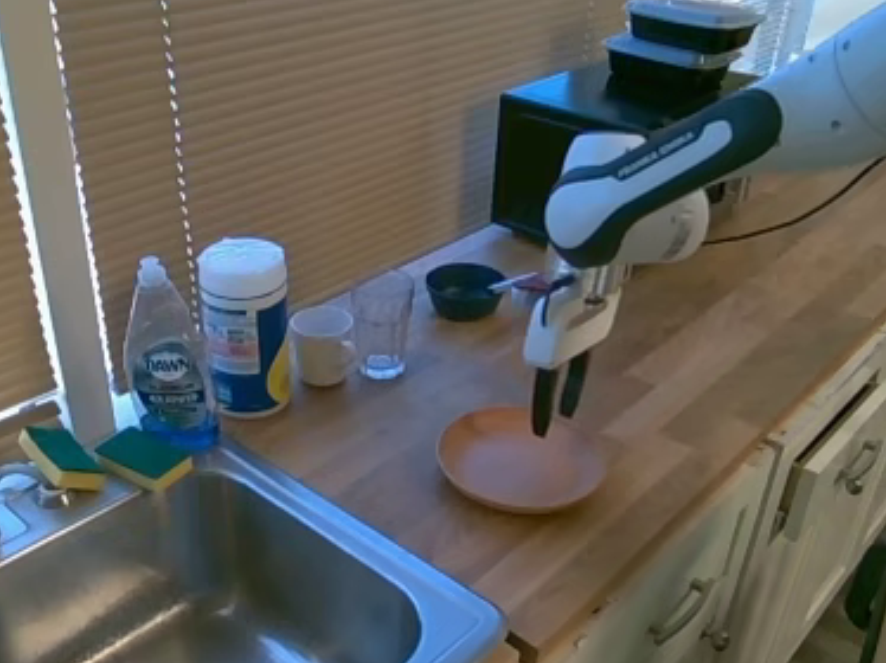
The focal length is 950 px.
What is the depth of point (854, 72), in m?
0.735
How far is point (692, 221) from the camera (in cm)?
95.4
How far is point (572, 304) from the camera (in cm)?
104.1
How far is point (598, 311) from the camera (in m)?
1.131
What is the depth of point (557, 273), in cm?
106.4
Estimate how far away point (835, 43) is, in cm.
76.1
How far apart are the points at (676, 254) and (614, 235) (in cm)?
11.3
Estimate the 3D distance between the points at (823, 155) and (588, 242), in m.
0.212
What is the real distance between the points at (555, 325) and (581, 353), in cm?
15.1
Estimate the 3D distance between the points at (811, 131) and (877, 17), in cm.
9.3
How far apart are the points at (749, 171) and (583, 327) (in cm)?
31.7
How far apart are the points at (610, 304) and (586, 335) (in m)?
0.073
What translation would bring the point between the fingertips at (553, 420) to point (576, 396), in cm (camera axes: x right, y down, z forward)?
3.4, -2.8, 1.9
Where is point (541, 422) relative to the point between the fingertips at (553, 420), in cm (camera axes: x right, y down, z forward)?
-2.5, 0.0, -4.4
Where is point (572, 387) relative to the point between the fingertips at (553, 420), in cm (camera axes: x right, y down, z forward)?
2.8, -4.0, 2.0
